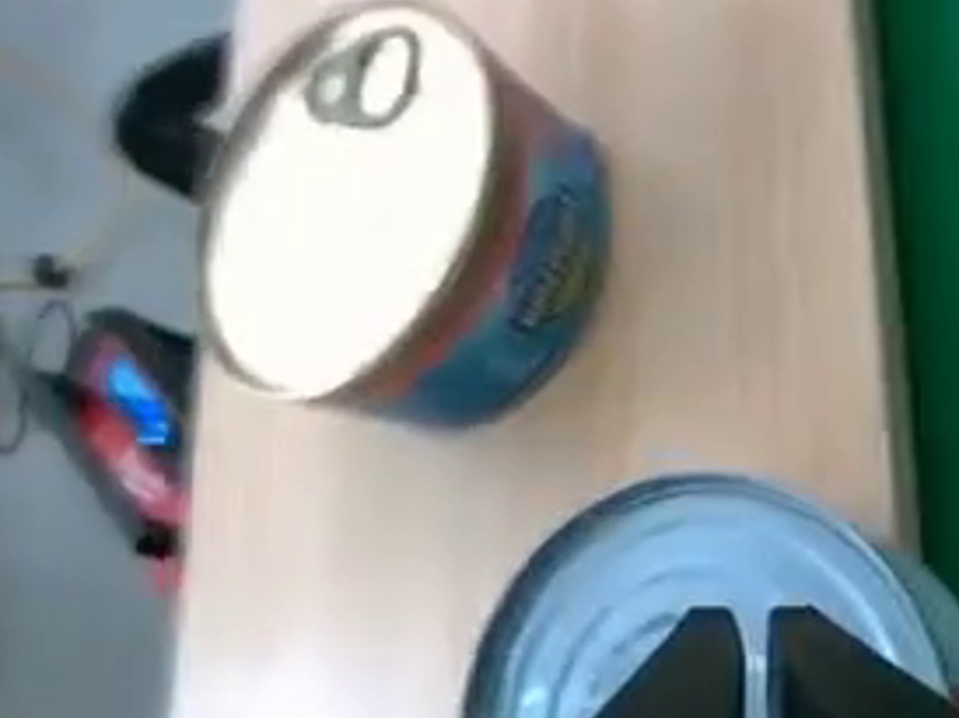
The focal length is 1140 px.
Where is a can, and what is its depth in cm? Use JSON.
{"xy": [404, 187], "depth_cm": 21.4}
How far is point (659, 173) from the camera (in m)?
0.235
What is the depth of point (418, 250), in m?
0.208
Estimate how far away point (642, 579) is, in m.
0.178
